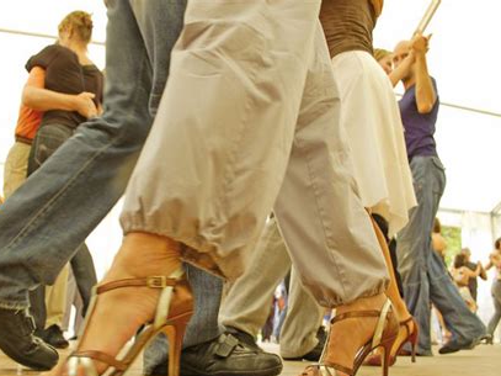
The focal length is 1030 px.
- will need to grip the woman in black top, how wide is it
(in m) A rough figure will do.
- ~0.3 m
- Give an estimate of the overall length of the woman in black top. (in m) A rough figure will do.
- ~1.6 m
